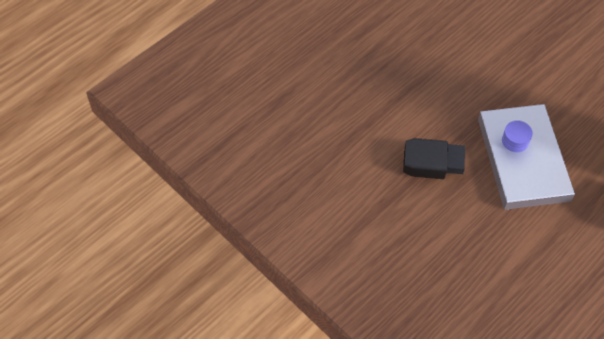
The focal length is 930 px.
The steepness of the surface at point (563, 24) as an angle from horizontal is 0 deg.
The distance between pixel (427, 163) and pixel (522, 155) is 7.0cm.
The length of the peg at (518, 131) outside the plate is 1.2cm.
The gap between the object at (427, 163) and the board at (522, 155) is 1.9cm.
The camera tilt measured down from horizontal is 59 deg.
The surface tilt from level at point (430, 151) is 0 deg.
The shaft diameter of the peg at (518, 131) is 2.0cm.
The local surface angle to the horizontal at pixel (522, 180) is 0 deg.
